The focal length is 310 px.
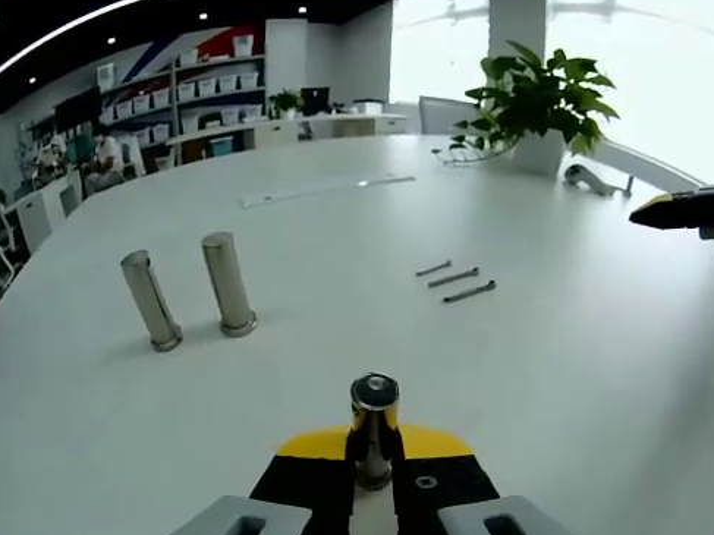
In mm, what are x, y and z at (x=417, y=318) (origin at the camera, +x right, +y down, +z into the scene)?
(40, 34, 201)

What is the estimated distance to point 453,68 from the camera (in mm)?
2743

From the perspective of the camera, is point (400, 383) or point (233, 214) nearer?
point (400, 383)

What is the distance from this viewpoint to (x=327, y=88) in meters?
3.302

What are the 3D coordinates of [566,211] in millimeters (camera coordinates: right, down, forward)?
(342, -99, 421)

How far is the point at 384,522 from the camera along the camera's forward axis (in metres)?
0.091

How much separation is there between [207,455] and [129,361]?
3.91 inches

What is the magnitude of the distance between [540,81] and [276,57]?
510.0 cm

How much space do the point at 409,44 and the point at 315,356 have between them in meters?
4.272

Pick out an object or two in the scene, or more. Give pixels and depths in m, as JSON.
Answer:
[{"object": "upright metal pin", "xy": [376, 424], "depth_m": 0.083}, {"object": "potted plant", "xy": [538, 100], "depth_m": 0.583}]

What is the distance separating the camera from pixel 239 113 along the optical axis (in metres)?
4.281

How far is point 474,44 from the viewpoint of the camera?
2.395 meters

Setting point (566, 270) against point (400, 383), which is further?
point (566, 270)

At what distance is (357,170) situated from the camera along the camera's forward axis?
22.15 inches

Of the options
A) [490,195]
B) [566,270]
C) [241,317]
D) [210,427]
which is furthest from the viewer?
[490,195]

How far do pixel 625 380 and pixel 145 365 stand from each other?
31.5 centimetres

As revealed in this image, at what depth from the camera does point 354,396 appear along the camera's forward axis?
0.275 ft

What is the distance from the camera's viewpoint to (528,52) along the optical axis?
55.5cm
